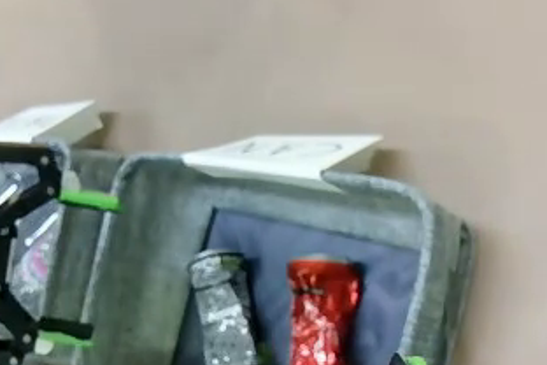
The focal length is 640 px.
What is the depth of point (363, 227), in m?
0.496
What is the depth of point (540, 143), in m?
0.425
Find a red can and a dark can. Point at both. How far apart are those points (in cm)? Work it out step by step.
Red can: pixel (325, 285), depth ≈ 48.3 cm
Dark can: pixel (220, 285), depth ≈ 54.7 cm
Difference in the image plane ≈ 7.9 cm
Depth difference = 54.7 - 48.3 = 6.4 cm
Straight-line distance = sqrt(difference in the image plane^2 + depth difference^2) = sqrt(7.9^2 + 6.4^2) = 10.2 cm
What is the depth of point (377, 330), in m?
0.477
